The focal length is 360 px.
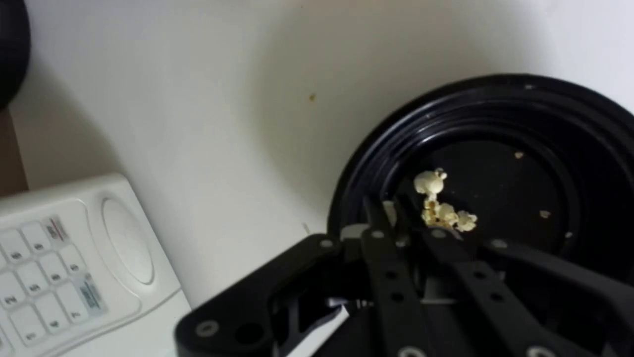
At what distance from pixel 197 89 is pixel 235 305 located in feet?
0.693

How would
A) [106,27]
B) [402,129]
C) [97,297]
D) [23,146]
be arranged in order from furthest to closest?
[23,146]
[106,27]
[97,297]
[402,129]

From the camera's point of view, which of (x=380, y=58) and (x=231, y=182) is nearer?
(x=380, y=58)

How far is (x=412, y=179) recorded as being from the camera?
9.70 inches

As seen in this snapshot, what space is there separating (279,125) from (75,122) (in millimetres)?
169

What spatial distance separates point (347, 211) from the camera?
0.210 metres

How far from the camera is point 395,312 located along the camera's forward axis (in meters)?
0.082

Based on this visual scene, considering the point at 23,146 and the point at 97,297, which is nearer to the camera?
the point at 97,297

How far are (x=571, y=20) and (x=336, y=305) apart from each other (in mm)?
218

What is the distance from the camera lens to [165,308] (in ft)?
0.862

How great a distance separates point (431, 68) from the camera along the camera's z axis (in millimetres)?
234

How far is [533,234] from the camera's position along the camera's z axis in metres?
0.240

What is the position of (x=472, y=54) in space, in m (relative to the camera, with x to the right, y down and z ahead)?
(0.096, -0.079, 0.228)

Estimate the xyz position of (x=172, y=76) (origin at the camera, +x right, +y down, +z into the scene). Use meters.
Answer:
(-0.108, -0.076, 0.268)

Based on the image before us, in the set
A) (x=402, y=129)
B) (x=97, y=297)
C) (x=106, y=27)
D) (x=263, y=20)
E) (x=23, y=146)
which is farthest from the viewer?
(x=23, y=146)

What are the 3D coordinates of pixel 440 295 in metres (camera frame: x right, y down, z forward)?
(0.036, 0.034, 0.109)

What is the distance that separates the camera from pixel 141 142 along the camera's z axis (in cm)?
28.4

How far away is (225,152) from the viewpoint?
27.2 centimetres

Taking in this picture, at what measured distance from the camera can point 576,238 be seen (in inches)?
9.12

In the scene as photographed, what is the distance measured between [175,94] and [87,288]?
0.142 m

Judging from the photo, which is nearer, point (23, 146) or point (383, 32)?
point (383, 32)

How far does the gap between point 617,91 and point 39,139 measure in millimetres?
418
